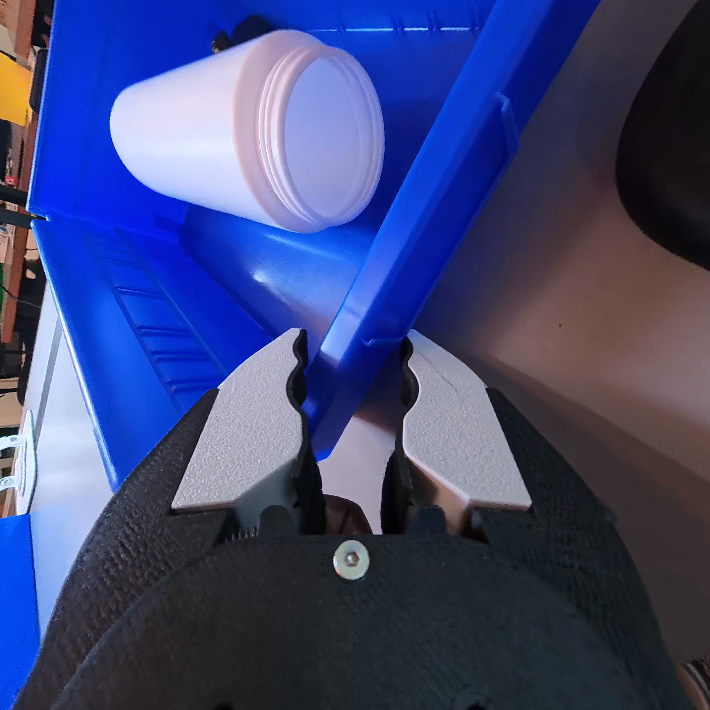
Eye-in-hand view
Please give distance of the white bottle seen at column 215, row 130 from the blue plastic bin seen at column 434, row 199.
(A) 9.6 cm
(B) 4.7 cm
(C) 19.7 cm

A

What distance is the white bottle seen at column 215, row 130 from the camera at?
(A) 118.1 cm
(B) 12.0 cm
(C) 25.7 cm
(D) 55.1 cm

B

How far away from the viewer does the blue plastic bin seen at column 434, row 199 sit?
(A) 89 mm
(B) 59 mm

A

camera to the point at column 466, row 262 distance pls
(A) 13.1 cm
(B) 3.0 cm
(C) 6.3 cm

A

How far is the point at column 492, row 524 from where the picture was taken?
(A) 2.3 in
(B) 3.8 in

A

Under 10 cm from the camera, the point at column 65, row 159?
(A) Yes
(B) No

B

